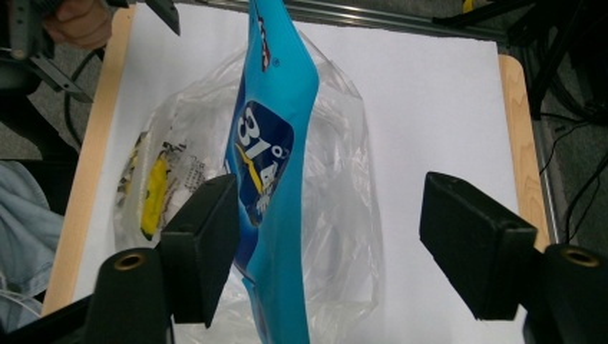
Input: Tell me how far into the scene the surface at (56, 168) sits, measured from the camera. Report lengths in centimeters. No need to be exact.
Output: About 50 centimeters from the camera.
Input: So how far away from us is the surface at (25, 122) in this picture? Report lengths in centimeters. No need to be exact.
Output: Depth: 49 centimeters.
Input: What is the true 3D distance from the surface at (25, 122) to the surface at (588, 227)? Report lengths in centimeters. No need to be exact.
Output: I get 170 centimeters.
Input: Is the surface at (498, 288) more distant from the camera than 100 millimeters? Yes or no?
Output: No.
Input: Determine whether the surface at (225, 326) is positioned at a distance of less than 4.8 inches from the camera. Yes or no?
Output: No.
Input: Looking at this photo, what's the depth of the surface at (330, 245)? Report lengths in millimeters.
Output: The depth is 341 millimeters.
